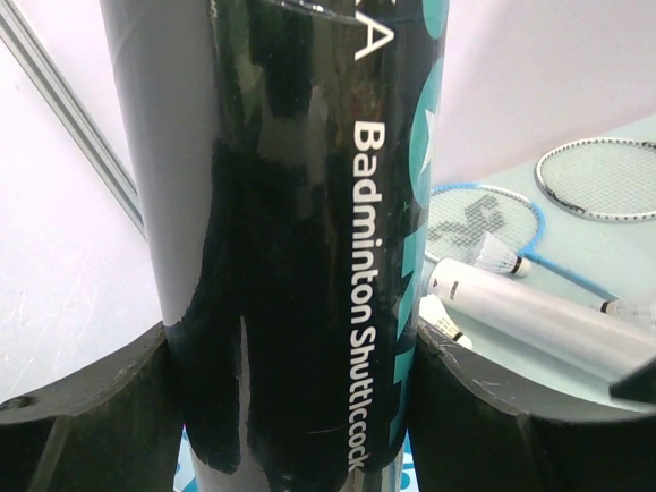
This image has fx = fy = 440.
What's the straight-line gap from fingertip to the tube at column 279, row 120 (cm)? My estimate: 8.8 centimetres.
